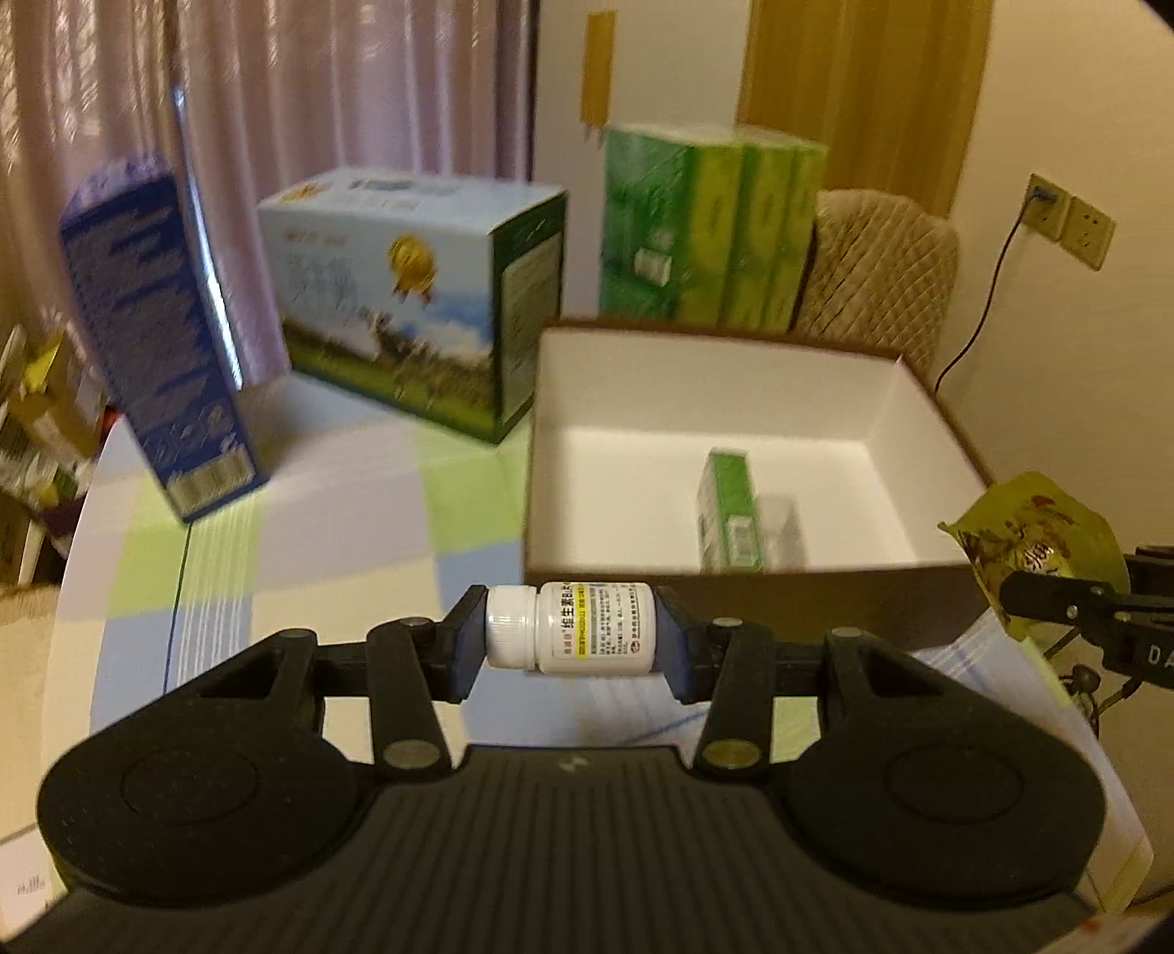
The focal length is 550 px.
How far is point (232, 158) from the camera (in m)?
0.94
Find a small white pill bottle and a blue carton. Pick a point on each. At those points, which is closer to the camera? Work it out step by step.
Small white pill bottle: pixel (560, 627), depth: about 13.2 cm
Blue carton: pixel (193, 409), depth: about 34.1 cm
Comparison: 13.2 < 34.1
Closer to the camera: small white pill bottle
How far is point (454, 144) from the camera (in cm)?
110.8
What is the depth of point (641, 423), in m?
0.50
